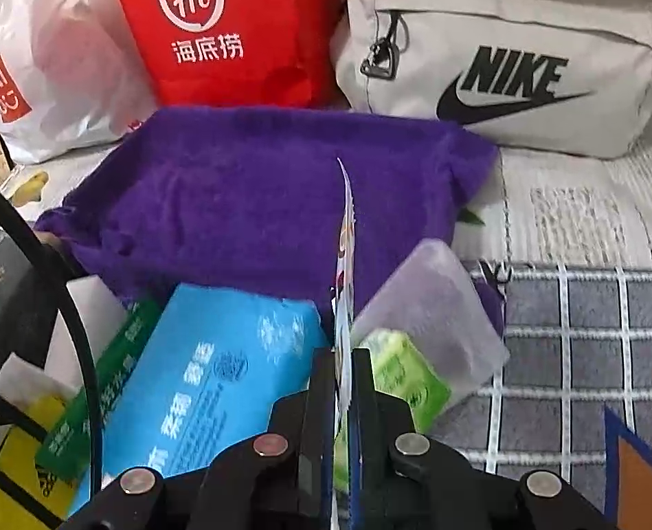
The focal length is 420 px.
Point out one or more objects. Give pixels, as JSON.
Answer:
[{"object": "white sachet", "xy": [346, 225]}]

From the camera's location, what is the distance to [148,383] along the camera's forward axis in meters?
0.20

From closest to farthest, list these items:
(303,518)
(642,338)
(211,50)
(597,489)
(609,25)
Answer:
1. (303,518)
2. (597,489)
3. (642,338)
4. (609,25)
5. (211,50)

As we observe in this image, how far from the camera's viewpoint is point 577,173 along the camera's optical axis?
331mm

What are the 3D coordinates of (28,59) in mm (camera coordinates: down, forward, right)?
(-229, 351, -342)

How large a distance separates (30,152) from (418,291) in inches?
22.07

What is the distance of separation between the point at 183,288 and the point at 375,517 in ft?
0.65

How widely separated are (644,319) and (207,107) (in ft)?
1.45

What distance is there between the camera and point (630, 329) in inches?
8.52

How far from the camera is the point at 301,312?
213mm

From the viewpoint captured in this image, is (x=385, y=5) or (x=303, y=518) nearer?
(x=303, y=518)

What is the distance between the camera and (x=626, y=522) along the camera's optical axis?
0.15 metres

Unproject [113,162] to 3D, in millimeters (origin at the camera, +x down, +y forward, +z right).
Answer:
(-105, 392, -222)

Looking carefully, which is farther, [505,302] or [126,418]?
[505,302]

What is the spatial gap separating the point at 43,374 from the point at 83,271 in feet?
0.39

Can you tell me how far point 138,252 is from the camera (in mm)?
331

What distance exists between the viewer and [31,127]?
42.4 centimetres

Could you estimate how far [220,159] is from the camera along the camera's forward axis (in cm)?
40.6
